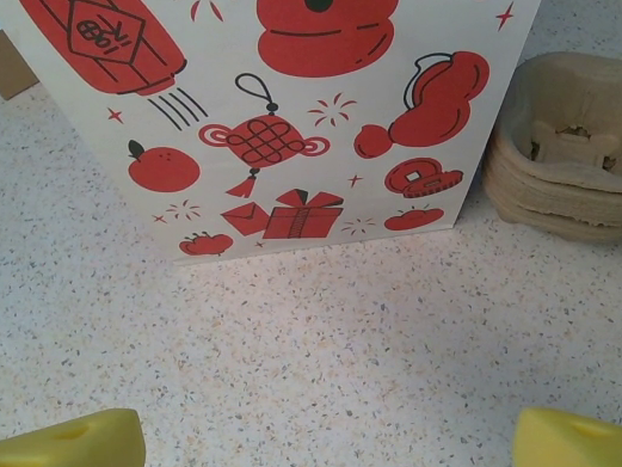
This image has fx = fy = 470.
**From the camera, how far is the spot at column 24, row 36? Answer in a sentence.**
It's roughly 17.8 cm from the lens.

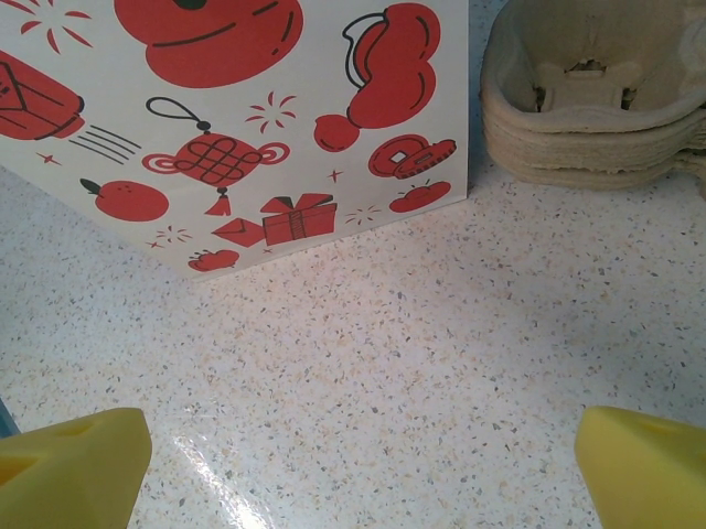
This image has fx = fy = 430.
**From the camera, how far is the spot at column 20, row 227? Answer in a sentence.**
It's roughly 38.9 cm from the lens.

